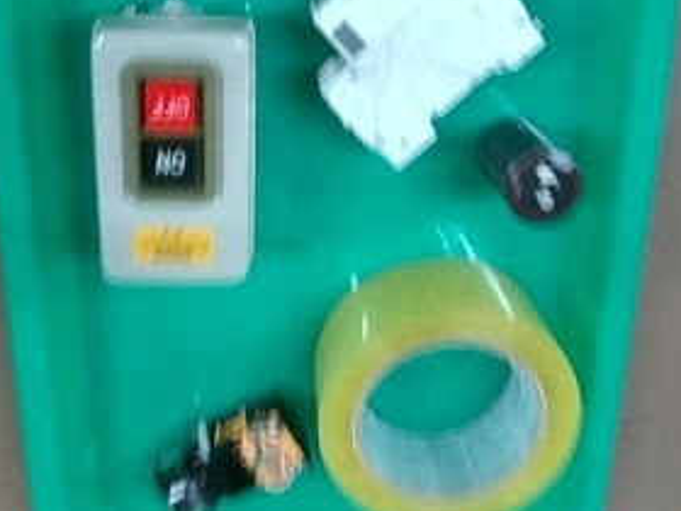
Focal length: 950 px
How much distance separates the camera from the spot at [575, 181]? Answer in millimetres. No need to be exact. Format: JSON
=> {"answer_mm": 364}
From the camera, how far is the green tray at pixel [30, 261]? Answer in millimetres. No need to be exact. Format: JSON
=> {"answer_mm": 377}
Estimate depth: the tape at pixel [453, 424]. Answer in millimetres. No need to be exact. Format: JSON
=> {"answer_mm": 456}
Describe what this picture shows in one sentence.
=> A green tray holds a grey switch box with red OFF and black ON buttons, a roll of clear yellowish tape, a white plastic part, a small black cylinder, and a blurry black and orange component.
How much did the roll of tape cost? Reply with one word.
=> Unknown
